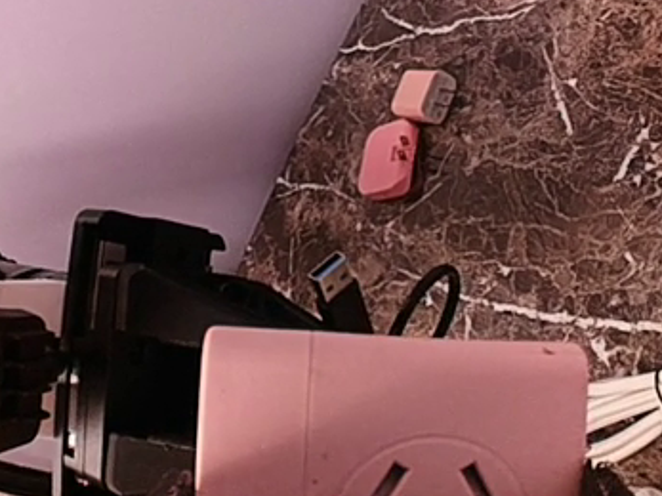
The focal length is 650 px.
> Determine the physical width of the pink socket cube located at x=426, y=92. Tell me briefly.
Approximately 0.05 m.
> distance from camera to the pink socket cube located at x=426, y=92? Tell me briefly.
The camera is 0.53 m from the pink socket cube located at x=426, y=92.
